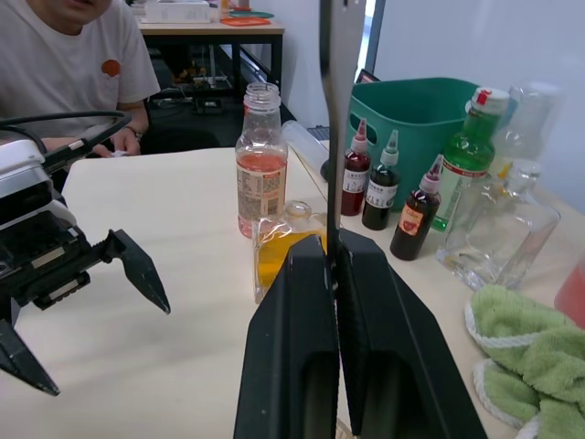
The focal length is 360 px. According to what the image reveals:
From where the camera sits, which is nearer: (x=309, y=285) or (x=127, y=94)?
(x=309, y=285)

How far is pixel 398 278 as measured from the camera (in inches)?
2.84

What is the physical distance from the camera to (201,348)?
1.146ft

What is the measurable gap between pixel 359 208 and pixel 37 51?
874 mm

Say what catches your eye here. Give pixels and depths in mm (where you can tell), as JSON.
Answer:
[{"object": "juice bottle", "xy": [260, 165], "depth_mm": 424}, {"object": "teal basket", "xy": [406, 113]}, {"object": "square bottle", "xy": [285, 252]}, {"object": "green cloth", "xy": [525, 358], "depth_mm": 322}, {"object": "long spoon", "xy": [340, 110]}]

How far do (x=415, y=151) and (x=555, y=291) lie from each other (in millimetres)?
245

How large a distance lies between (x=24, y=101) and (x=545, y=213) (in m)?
1.097

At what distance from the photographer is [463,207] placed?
1.416ft

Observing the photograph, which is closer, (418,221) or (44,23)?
(418,221)

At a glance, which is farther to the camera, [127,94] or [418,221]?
[127,94]

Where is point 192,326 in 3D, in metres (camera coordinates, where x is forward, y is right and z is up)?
(0.369, -0.104, -0.113)

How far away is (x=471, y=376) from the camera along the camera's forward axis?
1.120 ft

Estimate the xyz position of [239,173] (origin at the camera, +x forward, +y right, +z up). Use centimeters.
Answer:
(43.9, -6.4, 5.2)

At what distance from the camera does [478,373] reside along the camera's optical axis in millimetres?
327

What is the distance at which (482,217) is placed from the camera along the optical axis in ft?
1.368

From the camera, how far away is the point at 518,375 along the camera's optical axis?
32.6cm

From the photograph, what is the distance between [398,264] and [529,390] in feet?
0.641

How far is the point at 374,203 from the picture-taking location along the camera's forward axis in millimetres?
495
